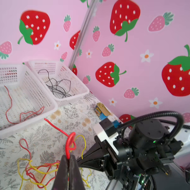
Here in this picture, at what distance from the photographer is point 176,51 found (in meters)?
0.640

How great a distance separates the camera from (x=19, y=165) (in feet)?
0.981

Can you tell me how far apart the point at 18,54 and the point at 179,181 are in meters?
1.084

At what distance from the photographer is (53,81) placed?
0.709m

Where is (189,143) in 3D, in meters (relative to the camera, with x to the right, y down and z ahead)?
(0.247, 0.123, 0.356)

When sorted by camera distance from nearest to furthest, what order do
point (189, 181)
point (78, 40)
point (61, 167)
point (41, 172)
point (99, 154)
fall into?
point (61, 167), point (99, 154), point (41, 172), point (189, 181), point (78, 40)

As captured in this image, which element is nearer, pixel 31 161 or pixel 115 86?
pixel 31 161

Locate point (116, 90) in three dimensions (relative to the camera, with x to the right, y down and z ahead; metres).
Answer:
(0.142, -0.026, 0.833)

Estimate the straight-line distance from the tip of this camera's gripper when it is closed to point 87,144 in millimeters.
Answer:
453

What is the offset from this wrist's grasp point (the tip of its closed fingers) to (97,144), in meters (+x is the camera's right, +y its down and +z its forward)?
(0.027, 0.079, 0.223)

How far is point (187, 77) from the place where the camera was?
645 mm

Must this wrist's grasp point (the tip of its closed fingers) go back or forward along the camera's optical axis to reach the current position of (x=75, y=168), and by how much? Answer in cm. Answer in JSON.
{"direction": "back", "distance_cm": 1.7}

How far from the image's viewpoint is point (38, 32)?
58.0 centimetres

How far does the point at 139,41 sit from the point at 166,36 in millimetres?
118

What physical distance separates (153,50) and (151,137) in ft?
1.771

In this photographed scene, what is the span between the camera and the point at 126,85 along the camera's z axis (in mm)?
790

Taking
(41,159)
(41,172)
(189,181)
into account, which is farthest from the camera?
(189,181)

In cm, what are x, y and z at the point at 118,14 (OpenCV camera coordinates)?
(12.7, -45.8, 72.5)

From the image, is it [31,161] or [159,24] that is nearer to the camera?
[31,161]

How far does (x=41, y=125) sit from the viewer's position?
1.434ft

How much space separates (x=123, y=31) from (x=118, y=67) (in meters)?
0.200

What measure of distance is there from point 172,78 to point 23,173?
2.579 feet

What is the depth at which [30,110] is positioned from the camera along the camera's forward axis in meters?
0.456

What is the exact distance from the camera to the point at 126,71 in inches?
30.39

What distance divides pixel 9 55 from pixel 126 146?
68.3cm

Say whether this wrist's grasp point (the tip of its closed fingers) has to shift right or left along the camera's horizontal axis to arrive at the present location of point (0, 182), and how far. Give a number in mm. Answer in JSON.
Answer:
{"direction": "left", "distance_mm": 250}

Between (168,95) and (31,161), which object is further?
(168,95)
